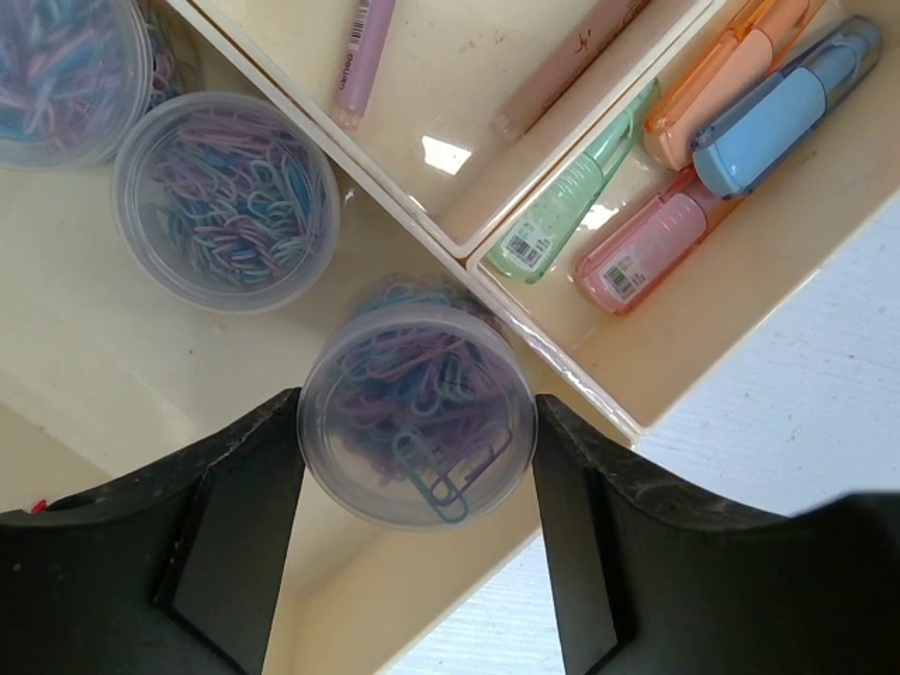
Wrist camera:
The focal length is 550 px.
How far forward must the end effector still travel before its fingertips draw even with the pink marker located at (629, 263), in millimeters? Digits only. 68
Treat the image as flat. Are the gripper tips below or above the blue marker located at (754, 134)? below
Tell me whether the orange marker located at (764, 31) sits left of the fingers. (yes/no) no
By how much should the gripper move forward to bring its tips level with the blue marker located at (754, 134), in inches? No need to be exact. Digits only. 3
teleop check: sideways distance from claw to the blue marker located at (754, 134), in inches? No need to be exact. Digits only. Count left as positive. -4
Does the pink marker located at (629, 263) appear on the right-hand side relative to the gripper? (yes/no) yes
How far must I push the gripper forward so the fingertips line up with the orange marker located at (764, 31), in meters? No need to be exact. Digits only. 0.11
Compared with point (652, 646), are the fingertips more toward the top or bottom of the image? top
